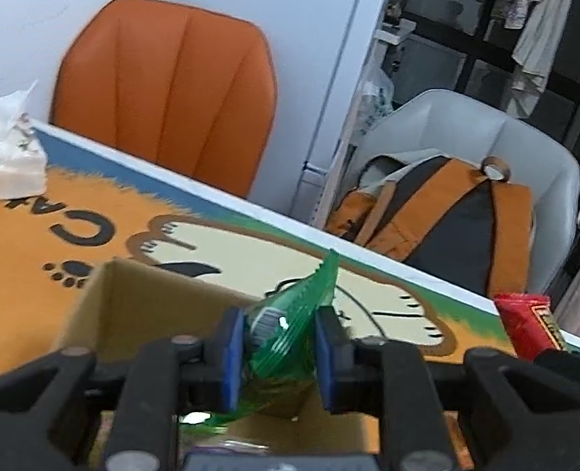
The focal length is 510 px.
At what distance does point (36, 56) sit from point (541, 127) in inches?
124.94

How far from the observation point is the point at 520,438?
6.4 centimetres

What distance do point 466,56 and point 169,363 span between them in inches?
131.68

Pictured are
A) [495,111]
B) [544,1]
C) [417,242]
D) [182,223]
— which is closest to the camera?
[182,223]

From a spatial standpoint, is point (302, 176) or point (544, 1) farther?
point (544, 1)

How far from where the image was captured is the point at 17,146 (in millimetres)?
467

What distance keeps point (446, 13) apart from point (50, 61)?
279.4 cm

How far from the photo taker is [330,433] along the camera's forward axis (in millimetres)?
274

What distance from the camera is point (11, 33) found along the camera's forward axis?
0.76 m

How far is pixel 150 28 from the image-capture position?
40.00 inches

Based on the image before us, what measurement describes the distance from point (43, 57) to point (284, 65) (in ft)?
1.78

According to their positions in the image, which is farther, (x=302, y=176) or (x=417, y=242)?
(x=302, y=176)

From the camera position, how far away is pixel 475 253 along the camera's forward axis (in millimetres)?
820

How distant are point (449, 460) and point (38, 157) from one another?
1.700ft

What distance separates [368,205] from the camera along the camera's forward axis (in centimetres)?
90.0

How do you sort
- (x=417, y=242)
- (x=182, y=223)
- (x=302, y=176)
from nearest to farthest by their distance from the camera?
1. (x=182, y=223)
2. (x=417, y=242)
3. (x=302, y=176)

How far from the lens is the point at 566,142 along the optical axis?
2.96m

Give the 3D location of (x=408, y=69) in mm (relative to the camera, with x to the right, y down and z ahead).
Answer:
(773, -1062, 3085)

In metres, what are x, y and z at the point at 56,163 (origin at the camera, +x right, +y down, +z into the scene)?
(-0.289, -0.085, 0.573)

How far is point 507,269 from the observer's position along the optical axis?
2.632ft

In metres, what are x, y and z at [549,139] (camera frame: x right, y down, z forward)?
(0.529, -0.187, 0.916)

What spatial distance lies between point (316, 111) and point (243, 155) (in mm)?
215

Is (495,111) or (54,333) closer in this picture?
(54,333)
